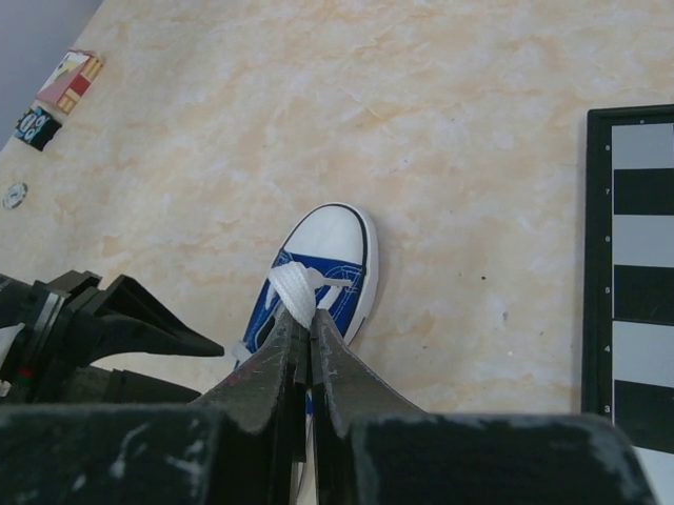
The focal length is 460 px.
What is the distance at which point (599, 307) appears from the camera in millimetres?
288

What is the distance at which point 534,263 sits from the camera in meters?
0.332

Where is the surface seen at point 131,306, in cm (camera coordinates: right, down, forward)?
(-11.8, 3.1, 25.7)

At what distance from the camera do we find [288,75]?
1.645 ft

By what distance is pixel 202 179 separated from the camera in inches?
18.97

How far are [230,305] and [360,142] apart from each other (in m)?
0.193

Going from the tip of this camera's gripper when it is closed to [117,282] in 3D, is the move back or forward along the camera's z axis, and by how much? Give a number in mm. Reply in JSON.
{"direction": "forward", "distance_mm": 107}

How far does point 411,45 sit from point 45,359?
1.370 ft

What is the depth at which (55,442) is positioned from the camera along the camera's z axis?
3.1 centimetres

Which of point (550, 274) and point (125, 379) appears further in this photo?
point (550, 274)

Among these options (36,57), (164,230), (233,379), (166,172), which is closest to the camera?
(233,379)

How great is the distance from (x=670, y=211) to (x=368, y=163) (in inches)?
8.97

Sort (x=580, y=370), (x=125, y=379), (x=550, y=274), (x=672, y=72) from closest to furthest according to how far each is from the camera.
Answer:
(x=125, y=379), (x=580, y=370), (x=550, y=274), (x=672, y=72)

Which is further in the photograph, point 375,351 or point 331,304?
point 375,351

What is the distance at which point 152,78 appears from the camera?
588 millimetres

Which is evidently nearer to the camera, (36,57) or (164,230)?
(164,230)

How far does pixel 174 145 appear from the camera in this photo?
20.47 inches

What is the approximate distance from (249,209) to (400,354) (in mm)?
206

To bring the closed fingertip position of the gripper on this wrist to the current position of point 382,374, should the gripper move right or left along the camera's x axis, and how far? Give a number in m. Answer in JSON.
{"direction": "right", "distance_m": 0.043}

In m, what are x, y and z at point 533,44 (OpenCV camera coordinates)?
(0.173, -0.184, 0.407)

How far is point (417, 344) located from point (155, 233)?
300mm

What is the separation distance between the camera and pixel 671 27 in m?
0.369

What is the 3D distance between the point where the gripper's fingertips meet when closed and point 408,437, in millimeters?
117

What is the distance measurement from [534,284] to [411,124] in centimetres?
18.1

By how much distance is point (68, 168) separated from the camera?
57.4 cm

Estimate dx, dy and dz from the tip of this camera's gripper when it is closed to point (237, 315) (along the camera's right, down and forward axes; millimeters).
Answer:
(-79, 34, 252)

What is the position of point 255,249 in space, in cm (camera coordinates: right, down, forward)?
(-7.6, -0.2, 42.2)
